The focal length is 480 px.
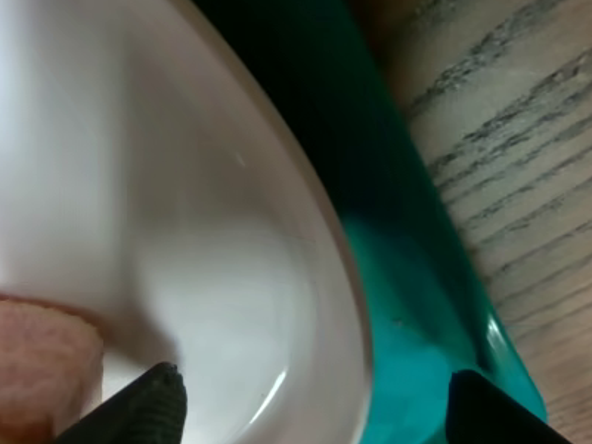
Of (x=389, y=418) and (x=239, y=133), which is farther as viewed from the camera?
(x=389, y=418)

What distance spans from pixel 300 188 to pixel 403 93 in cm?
2.2

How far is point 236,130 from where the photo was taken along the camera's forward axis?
6.9 centimetres

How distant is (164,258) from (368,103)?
4.3 cm

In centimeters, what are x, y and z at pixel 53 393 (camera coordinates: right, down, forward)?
(-3.8, 2.7, 7.7)

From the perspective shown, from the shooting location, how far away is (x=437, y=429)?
120 millimetres

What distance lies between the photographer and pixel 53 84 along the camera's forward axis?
6.6 cm

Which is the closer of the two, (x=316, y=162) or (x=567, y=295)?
(x=316, y=162)

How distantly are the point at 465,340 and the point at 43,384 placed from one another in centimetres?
8.0

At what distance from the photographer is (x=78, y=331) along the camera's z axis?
87 mm

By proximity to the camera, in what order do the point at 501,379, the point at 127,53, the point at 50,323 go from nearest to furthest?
the point at 127,53 → the point at 50,323 → the point at 501,379

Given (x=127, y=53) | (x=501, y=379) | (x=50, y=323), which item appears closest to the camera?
(x=127, y=53)

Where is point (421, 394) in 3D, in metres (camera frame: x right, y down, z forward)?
(0.030, 0.041, 0.112)

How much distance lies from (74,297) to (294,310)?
0.129 feet

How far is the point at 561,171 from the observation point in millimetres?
81

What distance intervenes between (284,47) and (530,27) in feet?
0.116

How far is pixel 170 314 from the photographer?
0.297 feet

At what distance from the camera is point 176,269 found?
8.4 centimetres

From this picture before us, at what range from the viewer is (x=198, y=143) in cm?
7.1

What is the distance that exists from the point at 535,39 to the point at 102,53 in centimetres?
6.0

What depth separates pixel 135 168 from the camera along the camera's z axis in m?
0.073

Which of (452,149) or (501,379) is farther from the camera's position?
(501,379)

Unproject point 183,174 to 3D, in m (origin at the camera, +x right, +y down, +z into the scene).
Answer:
(-0.017, -0.007, 0.074)
